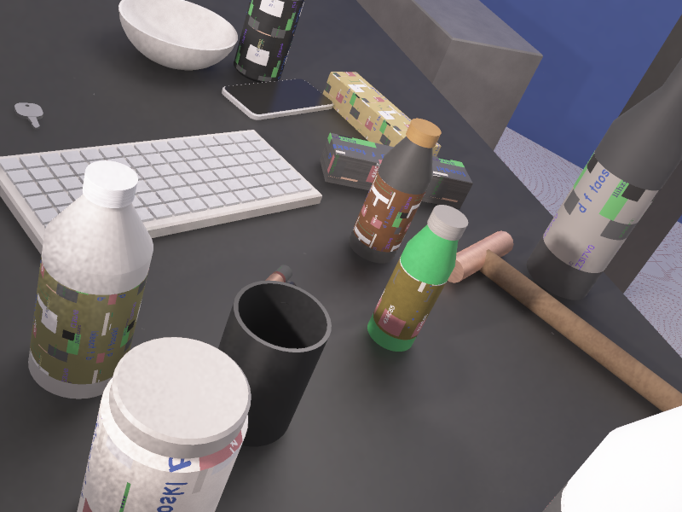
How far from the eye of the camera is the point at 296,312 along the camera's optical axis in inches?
20.74

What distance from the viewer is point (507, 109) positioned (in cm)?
197.5

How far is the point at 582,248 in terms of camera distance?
0.78 m

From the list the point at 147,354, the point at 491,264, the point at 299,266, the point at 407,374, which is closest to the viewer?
the point at 147,354

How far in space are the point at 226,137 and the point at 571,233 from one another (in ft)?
1.26

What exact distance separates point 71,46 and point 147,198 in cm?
32.5

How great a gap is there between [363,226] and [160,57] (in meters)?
0.35

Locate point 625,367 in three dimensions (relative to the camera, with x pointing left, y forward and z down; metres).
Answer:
(-0.275, 0.716, 0.108)

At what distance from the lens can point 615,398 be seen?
0.70 metres

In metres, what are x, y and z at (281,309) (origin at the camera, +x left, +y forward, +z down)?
(0.042, 0.529, 0.038)

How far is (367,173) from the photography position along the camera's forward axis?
2.755ft

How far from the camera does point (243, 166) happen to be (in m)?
0.77

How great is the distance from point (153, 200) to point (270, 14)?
14.27 inches

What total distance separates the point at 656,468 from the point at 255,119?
67.1 centimetres

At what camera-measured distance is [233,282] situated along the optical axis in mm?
652

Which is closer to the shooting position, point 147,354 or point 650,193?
point 147,354

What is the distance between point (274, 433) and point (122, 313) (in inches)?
5.38

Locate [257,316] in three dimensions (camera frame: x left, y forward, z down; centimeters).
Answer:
(5.9, 53.0, 4.3)

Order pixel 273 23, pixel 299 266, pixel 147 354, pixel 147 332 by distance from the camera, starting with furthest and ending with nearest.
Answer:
pixel 273 23 > pixel 299 266 > pixel 147 332 > pixel 147 354

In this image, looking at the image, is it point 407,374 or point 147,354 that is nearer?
point 147,354

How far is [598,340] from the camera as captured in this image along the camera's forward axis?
72.9cm

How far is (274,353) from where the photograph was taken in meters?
0.47
